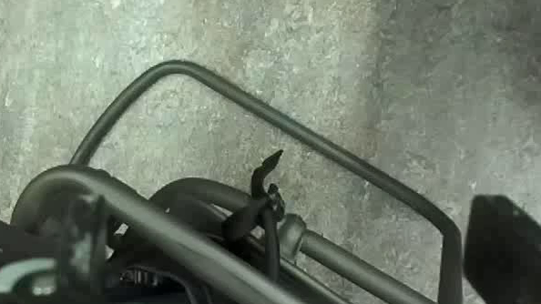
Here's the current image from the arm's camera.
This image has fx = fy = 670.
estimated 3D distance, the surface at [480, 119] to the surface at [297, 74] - 0.308m
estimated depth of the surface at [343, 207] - 1.235m
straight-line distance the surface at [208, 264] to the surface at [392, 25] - 0.758m
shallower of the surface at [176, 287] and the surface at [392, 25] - The surface at [176, 287]
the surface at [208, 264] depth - 0.527m
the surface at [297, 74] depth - 1.201m
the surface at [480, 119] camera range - 1.190m
